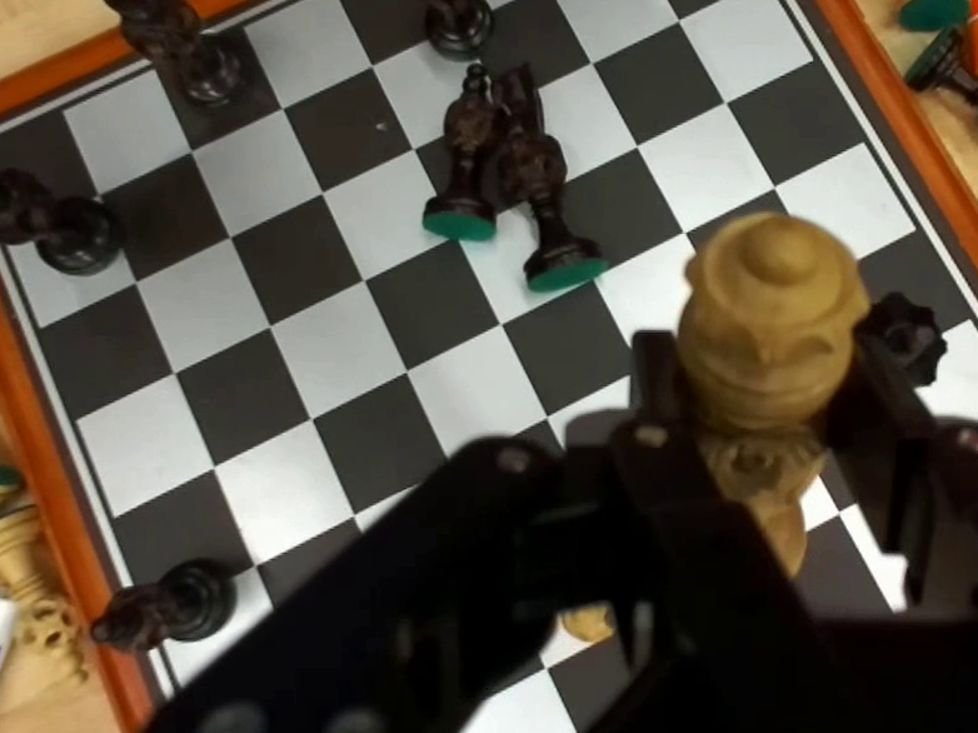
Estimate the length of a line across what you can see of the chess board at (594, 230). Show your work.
Physical span ≈ 37.6 cm
Endpoints: (15, 444), (917, 112)
Span in the image = √((917 − 15)² + (444 − 112)²) = 961 px
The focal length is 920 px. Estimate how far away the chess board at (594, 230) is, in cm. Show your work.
Distance from the camera = focal length × physical span ÷ span in the image = 920 × 37.6 ÷ 961 = 36.0 cm
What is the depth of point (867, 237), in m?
0.356
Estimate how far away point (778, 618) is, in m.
0.085
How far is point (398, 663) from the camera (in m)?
0.087
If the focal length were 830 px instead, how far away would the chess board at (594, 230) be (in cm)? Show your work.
Distance from the camera = focal length × physical span ÷ span in the image = 830 × 37.6 ÷ 961 = 32.5 cm
